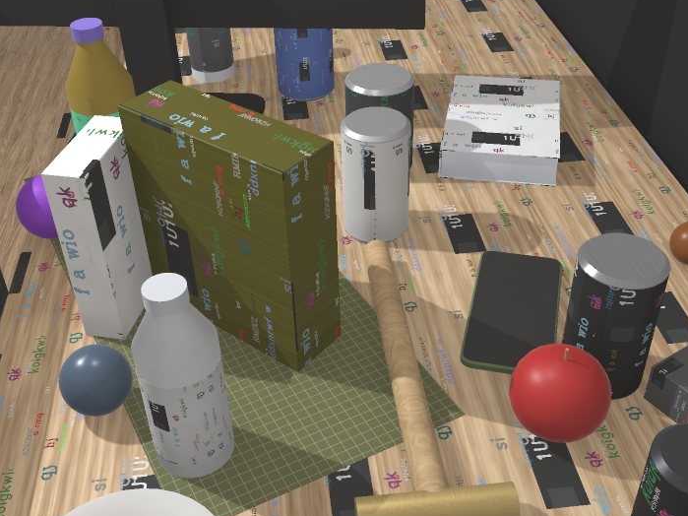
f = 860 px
**how much behind the phone at pixel <511, 310> is the book at pixel <502, 131>
Round it. Spell it out.**
twenty centimetres

**Which lies at a shorter distance from the camera: pixel <676, 312> or the ball at pixel <95, 380>?**
the ball at pixel <95, 380>

**Is it the hammer at pixel <419, 435> or pixel <286, 59> that's closer to the camera?**
the hammer at pixel <419, 435>

**I want to know how far pixel <115, 87> is from the camera. Round it. Spell it out.**
eighty-three centimetres

**Measured from the camera, is pixel <507, 123> farther than pixel <401, 414>?**
yep

**Range to pixel <420, 139>? Round it. Spell it out.**
one hundred three centimetres

**How far is pixel <192, 362> from where the picture was taken? Round it. Spell it out.**
fifty-seven centimetres

